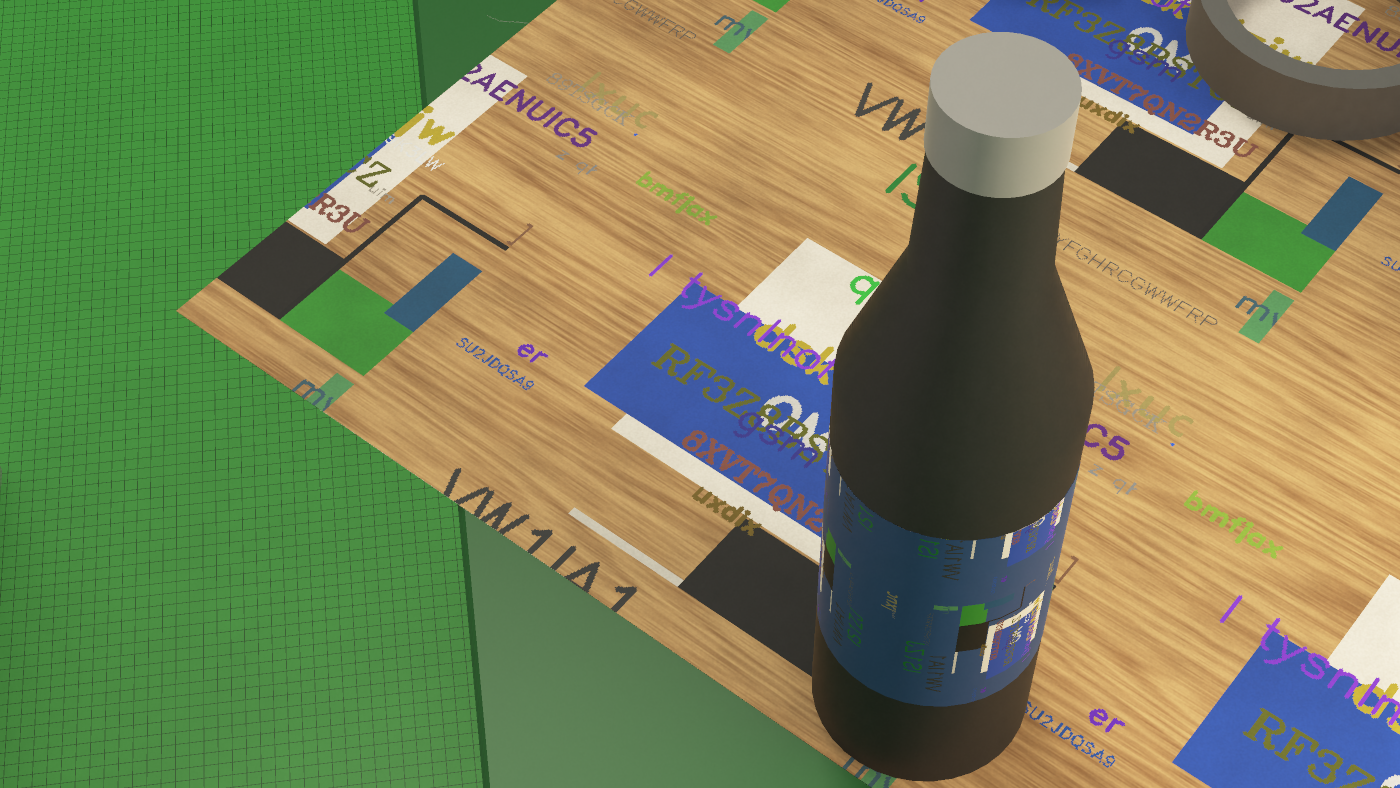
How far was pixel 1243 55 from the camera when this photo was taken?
29.62 inches

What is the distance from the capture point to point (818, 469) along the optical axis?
0.68 meters

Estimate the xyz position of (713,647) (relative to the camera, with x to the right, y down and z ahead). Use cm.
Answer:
(0.4, 7.1, 63.8)

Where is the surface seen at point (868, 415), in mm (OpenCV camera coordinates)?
(38, 5, 507)

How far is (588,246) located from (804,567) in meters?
0.14

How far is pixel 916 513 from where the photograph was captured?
517mm

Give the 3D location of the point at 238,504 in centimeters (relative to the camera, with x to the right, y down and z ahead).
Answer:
(-28.6, 6.9, 140.5)

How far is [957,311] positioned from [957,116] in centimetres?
5.3

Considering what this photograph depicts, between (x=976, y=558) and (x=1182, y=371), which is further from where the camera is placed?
(x=1182, y=371)

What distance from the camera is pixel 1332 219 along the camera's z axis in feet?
2.42

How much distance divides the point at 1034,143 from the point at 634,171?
32.4 centimetres

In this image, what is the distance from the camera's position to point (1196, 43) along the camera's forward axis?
0.78m

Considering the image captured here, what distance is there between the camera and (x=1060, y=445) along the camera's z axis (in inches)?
19.96

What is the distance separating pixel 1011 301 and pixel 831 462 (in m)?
0.08

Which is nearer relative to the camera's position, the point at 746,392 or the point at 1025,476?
the point at 1025,476

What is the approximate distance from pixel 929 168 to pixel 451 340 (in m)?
0.28

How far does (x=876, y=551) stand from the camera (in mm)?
537

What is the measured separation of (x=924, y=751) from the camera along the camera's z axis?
0.60 meters

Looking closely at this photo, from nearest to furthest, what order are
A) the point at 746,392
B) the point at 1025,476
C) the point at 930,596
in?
1. the point at 1025,476
2. the point at 930,596
3. the point at 746,392

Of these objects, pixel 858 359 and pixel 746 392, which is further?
pixel 746 392

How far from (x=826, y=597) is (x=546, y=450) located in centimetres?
13.4

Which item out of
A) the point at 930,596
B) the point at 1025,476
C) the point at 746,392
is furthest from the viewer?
the point at 746,392

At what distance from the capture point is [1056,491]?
521 mm
